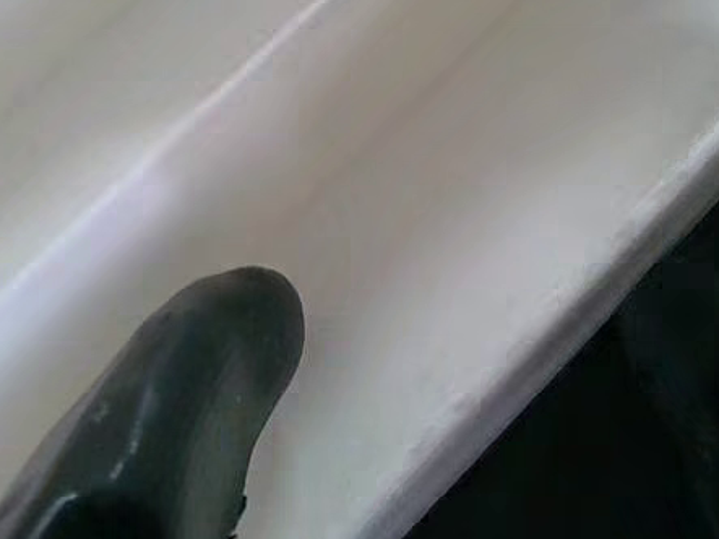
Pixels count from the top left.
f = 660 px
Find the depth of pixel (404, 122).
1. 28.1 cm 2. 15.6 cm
2.
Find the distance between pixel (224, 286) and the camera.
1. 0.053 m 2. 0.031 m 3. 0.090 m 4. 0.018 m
3.
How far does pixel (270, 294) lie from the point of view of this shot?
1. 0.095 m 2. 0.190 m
1.
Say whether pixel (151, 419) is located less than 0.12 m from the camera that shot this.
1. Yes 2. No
1.
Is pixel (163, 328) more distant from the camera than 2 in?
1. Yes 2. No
1.
